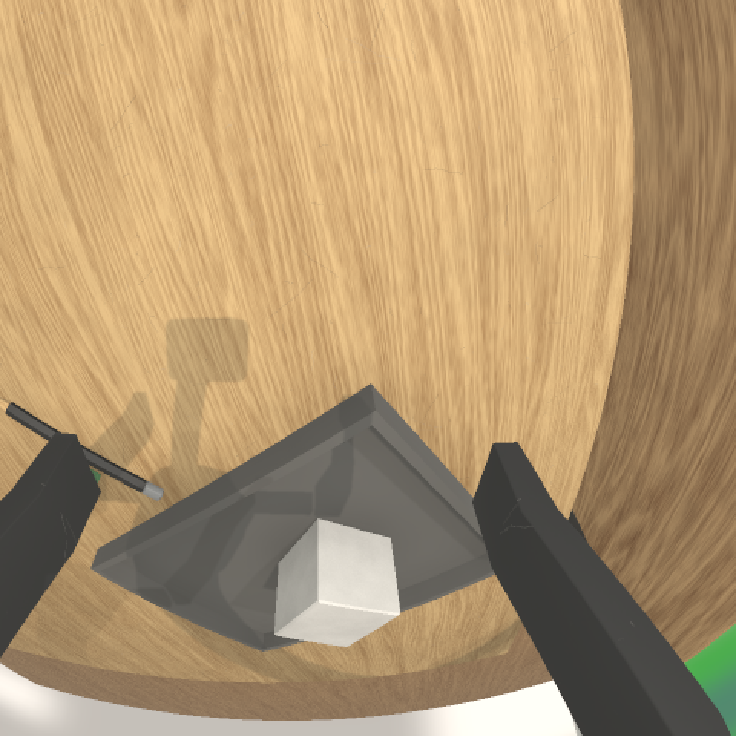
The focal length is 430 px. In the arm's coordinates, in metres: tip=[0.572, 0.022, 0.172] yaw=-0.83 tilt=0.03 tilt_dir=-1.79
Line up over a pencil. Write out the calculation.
Pencil: at (91, 454)
Where the gripper would land: (294, 291)
Offset right in the picture ~ -0.131 m
Offset up in the picture ~ -0.101 m
Picture right, in the arm's axes = (cos(yaw), sin(yaw)) = (cos(-0.83), sin(-0.83)) = (0.675, -0.738)
Picture up, in the arm's axes = (-sin(yaw), cos(yaw)) = (0.738, 0.675)
Move = offset right * picture right + offset up * picture up = -0.131 * (0.675, -0.738) + (-0.101) * (0.738, 0.675) = (-0.163, 0.029) m
Target = tip + move = (0.572, 0.022) + (-0.163, 0.029) = (0.409, 0.051) m
Distance to move = sqrt((-0.163)**2 + 0.029**2) = 0.166 m
Lined up before moving (within 0.02 m)? 0.166 >= 0.02, so no
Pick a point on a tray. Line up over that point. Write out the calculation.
Tray: at (269, 523)
Where the gripper would land: (294, 291)
Offset right in the picture ~ -0.022 m
Offset up in the picture ~ -0.164 m
Picture right, in the arm's axes = (cos(yaw), sin(yaw)) = (cos(-0.83), sin(-0.83)) = (0.675, -0.738)
Picture up, in the arm's axes = (-sin(yaw), cos(yaw)) = (0.738, 0.675)
Move = offset right * picture right + offset up * picture up = -0.022 * (0.675, -0.738) + (-0.164) * (0.738, 0.675) = (-0.136, -0.094) m
Target = tip + move = (0.572, 0.022) + (-0.136, -0.094) = (0.436, -0.072) m
Distance to move = sqrt((-0.136)**2 + (-0.094)**2) = 0.165 m
Lined up before moving (within 0.02 m)? 0.165 >= 0.02, so no
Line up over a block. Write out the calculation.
Block: at (336, 586)
Where the gripper would land: (294, 291)
Offset right in the picture ~ 0.021 m
Offset up in the picture ~ -0.160 m
Picture right, in the arm's axes = (cos(yaw), sin(yaw)) = (cos(-0.83), sin(-0.83)) = (0.675, -0.738)
Picture up, in the arm's axes = (-sin(yaw), cos(yaw)) = (0.738, 0.675)
Move = offset right * picture right + offset up * picture up = 0.021 * (0.675, -0.738) + (-0.160) * (0.738, 0.675) = (-0.104, -0.123) m
Target = tip + move = (0.572, 0.022) + (-0.104, -0.123) = (0.468, -0.101) m
Distance to move = sqrt((-0.104)**2 + (-0.123)**2) = 0.161 m
Lined up before moving (within 0.02 m)? 0.161 >= 0.02, so no
